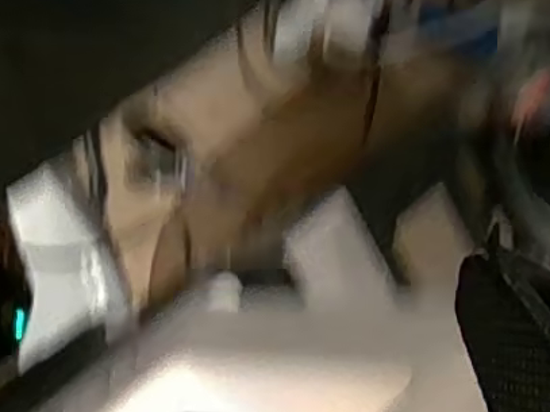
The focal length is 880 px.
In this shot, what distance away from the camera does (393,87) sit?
5.521 ft

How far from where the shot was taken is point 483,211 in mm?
587

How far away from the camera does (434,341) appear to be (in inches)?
12.07

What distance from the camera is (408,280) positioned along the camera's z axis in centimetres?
53.8

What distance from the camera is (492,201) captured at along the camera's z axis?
23.21 inches

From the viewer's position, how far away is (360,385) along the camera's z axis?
1.003ft

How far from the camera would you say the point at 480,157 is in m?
0.59
